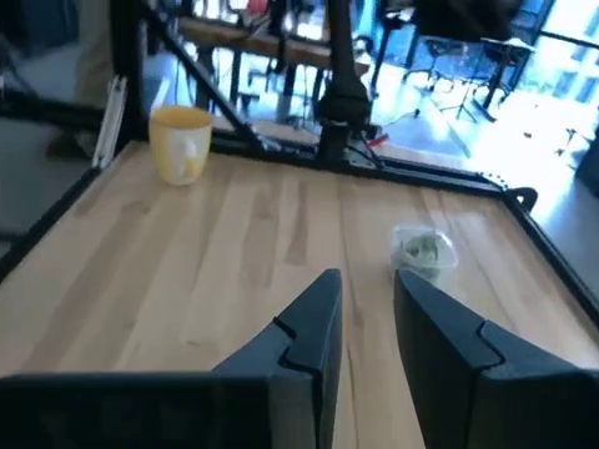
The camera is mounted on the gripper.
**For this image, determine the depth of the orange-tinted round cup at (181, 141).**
57.1 centimetres

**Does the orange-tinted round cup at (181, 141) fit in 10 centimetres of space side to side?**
yes

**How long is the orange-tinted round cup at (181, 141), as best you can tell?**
11.9 centimetres

